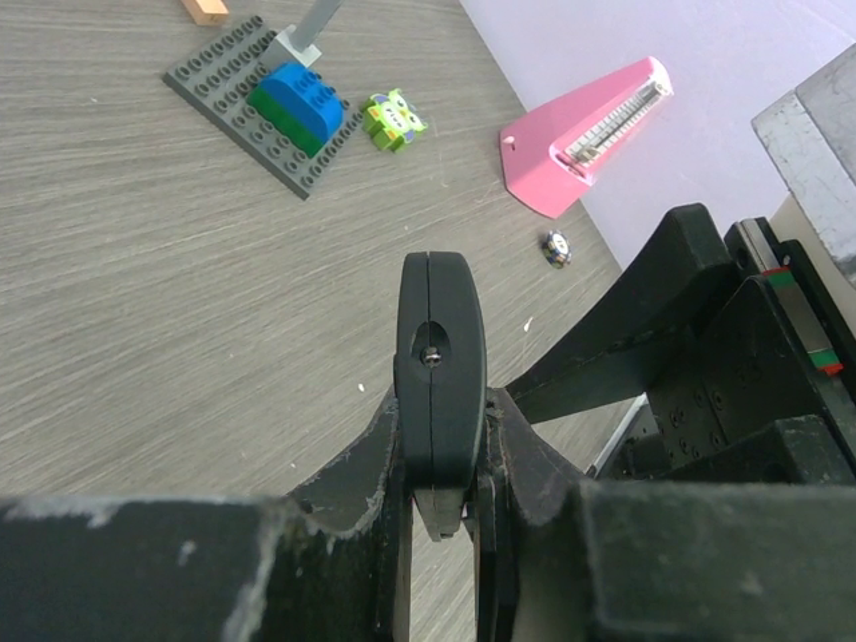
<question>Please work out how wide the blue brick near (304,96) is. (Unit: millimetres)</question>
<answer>35 millimetres</answer>
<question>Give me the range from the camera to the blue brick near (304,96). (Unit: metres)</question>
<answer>0.43 metres</answer>
